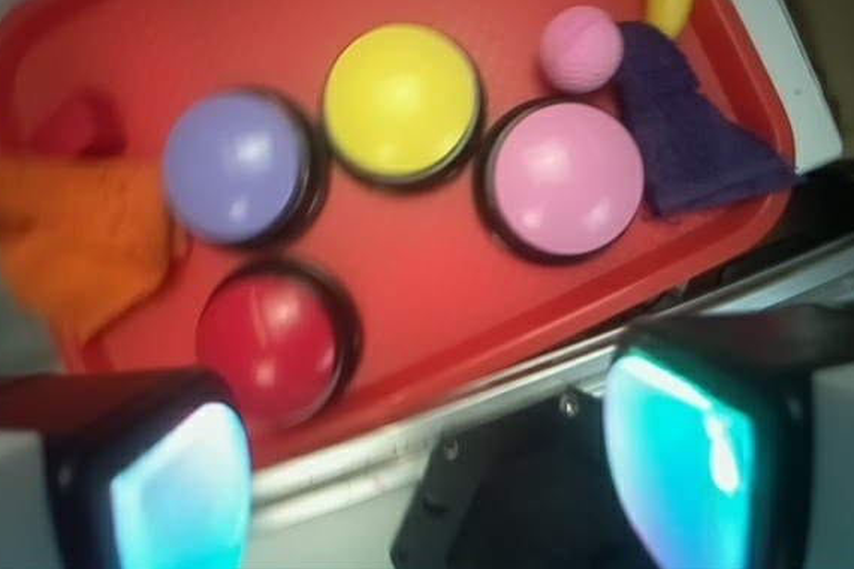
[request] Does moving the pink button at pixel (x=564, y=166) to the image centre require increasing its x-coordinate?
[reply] no
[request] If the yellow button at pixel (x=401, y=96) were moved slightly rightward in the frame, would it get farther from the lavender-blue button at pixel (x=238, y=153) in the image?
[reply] yes
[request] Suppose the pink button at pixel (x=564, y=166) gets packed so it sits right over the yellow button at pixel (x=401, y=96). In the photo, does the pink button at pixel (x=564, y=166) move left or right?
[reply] left
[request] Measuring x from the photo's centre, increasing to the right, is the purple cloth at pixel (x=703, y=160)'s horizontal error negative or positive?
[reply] positive
